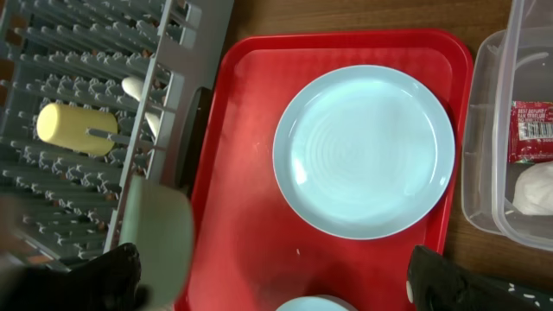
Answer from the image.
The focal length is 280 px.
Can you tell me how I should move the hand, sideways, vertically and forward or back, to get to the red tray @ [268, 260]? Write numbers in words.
left one centimetre, then down nineteen centimetres, then forward eighteen centimetres

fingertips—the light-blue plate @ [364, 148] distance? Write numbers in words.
twenty-four centimetres

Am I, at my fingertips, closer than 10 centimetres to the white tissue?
nope

